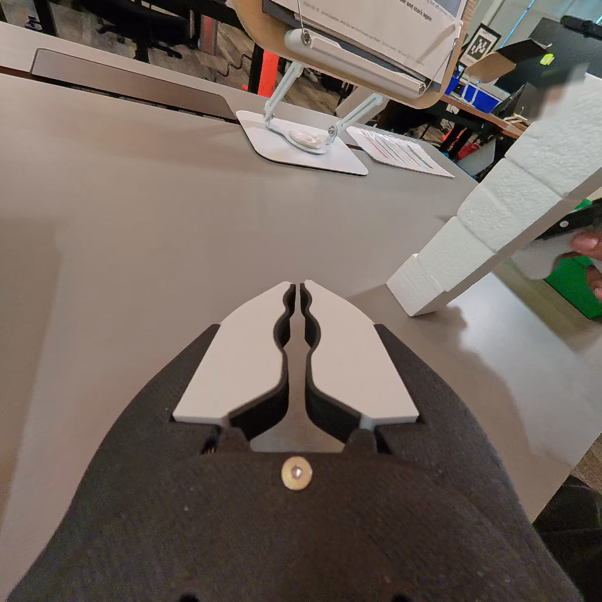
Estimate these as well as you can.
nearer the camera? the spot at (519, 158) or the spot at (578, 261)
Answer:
spot at (519, 158)
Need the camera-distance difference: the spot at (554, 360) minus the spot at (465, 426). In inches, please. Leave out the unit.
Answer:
9.9
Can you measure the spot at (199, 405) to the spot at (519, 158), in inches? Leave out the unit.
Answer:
9.3
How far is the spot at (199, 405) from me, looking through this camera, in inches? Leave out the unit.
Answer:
2.6
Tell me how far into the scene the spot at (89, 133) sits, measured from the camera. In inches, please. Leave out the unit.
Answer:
10.9
